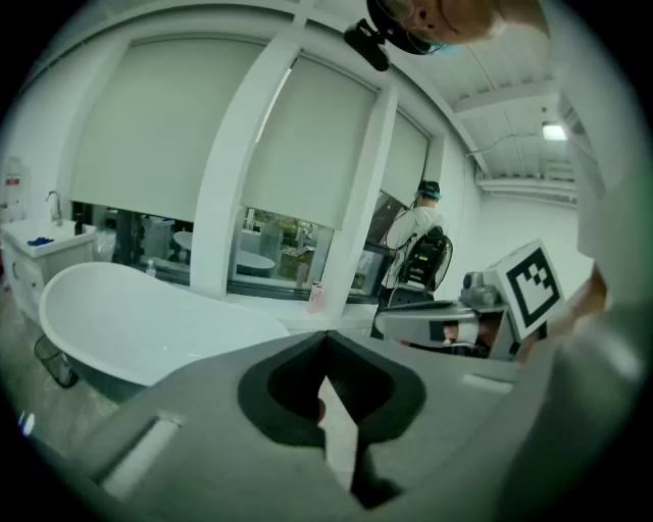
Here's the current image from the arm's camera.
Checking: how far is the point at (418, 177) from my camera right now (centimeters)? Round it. 142 centimeters, roughly.
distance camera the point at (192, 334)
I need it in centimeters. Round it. Close to 76 centimeters.
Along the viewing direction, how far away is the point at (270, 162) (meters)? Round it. About 0.93 meters.
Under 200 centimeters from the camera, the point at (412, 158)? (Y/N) Y
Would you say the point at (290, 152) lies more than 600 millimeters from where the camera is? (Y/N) Y
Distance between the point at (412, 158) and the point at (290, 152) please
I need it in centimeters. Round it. I get 127 centimeters.
